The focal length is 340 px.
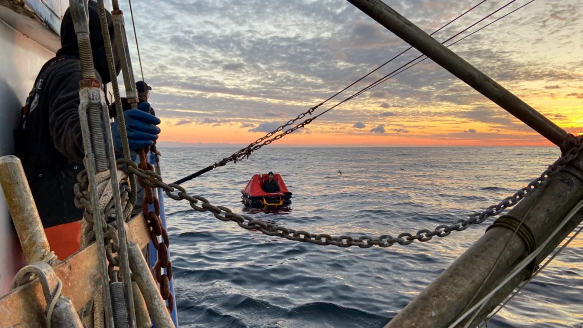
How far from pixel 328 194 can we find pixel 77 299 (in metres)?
24.1

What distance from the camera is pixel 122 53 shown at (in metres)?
2.36

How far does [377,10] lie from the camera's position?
8.81 feet

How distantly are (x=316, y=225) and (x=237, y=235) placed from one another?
352 cm

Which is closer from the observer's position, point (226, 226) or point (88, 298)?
point (88, 298)

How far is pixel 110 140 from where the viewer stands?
157 cm

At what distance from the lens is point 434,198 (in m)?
23.8

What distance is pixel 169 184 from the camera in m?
2.15

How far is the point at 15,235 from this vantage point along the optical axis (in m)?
2.42

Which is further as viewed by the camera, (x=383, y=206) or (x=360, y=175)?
(x=360, y=175)

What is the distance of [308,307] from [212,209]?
17.5 ft

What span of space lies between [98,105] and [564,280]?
10696 millimetres

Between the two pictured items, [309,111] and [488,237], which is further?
[309,111]

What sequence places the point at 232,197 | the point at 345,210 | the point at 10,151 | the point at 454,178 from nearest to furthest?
the point at 10,151 → the point at 345,210 → the point at 232,197 → the point at 454,178

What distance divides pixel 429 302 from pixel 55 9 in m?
4.07

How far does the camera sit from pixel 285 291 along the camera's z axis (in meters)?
7.67

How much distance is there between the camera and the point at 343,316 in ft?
21.3

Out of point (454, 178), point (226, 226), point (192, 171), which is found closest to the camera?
point (226, 226)

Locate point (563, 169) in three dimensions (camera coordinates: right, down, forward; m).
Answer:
(2.37, 0.05, 3.00)

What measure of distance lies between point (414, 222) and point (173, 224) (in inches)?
420

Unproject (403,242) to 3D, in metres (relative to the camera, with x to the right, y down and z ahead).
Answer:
(1.04, 0.73, 3.20)

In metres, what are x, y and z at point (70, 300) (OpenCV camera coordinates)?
(-0.85, 0.53, 1.33)

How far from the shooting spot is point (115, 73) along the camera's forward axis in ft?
6.07
